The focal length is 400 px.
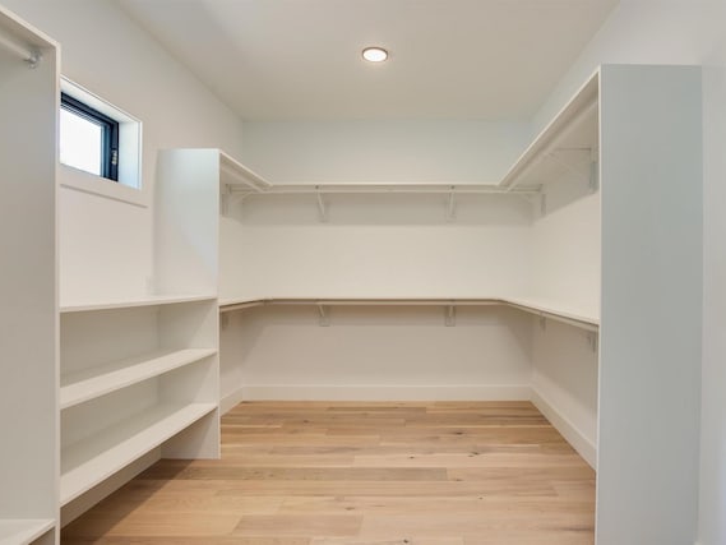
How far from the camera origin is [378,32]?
214cm

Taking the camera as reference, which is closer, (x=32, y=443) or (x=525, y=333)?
(x=32, y=443)

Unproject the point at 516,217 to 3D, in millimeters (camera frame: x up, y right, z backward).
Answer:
(452, 1264, -3276)

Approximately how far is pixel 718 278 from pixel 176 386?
254 cm

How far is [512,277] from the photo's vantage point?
327 cm

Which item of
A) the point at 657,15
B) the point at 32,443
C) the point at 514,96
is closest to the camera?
the point at 32,443

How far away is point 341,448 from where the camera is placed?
2.42 meters

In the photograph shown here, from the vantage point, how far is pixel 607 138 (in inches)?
54.5

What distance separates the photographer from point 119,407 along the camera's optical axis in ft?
6.57

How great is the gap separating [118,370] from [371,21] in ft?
6.72

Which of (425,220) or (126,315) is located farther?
(425,220)

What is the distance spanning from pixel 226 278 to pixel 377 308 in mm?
1202

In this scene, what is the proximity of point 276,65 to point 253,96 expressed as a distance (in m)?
0.51

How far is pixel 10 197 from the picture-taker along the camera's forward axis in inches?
49.0

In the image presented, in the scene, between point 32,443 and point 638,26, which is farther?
point 638,26

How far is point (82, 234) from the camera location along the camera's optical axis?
1800mm

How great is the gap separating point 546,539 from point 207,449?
1778 mm

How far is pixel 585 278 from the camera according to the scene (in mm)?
2279

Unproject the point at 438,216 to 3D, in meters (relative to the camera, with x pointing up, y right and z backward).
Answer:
(0.46, 0.62, -3.30)

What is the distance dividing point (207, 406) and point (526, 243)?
2626 millimetres

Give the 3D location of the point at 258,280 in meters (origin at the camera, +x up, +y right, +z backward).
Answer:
(-0.06, -0.87, -3.40)

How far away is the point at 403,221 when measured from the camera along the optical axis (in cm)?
332

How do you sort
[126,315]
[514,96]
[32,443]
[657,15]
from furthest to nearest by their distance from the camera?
[514,96]
[126,315]
[657,15]
[32,443]
